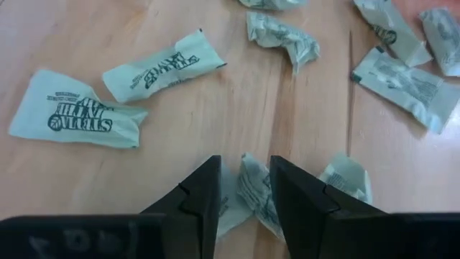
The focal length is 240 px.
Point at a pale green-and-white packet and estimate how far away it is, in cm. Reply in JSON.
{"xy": [272, 33], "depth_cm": 13.3}
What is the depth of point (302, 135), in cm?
12.9
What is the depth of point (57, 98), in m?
0.11
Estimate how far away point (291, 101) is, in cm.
13.5
